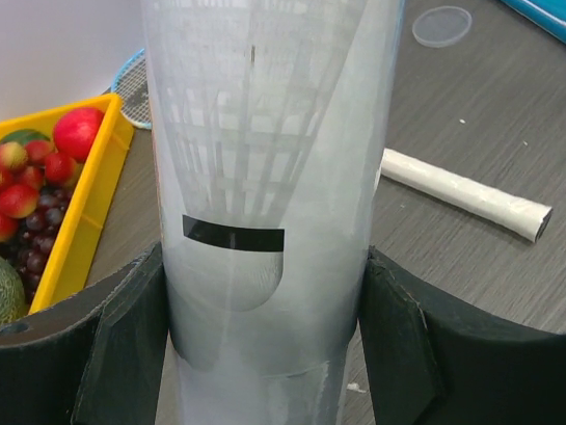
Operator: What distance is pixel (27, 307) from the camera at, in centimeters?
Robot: About 41.3 centimeters
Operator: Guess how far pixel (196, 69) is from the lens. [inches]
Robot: About 3.2 inches
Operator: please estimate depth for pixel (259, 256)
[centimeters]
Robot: About 9.7 centimeters
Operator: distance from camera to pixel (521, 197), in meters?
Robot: About 0.356 meters
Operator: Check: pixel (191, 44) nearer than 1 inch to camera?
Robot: No
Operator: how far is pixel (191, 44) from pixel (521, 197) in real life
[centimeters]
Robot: About 35.7 centimeters
